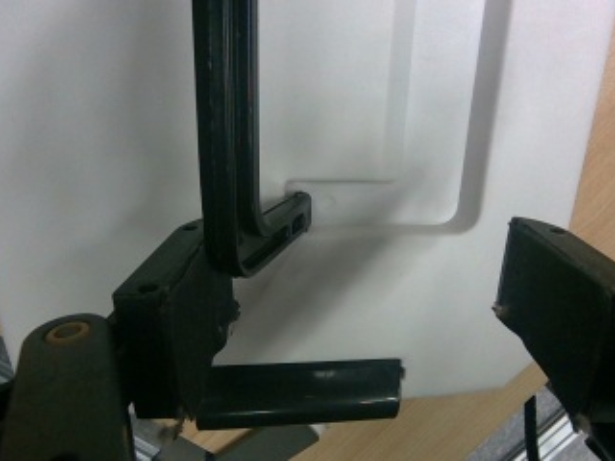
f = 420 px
| true distance the surface at 168,266 to the surface at 314,112 | 6.1 centimetres |
| the surface at 168,266 z distance from camera | 7.5 centimetres |
| more distant: the surface at 550,227 or the surface at 306,154 | the surface at 306,154 |
| distance from camera to the surface at 431,183 | 12.4 centimetres |
| camera range to the surface at 58,269 | 12.2 centimetres |
| the surface at 431,183 to the surface at 550,227 straight line | 4.0 centimetres |
| the surface at 439,312 observed depth | 13.4 centimetres |
| the surface at 314,112 depth | 11.4 centimetres |
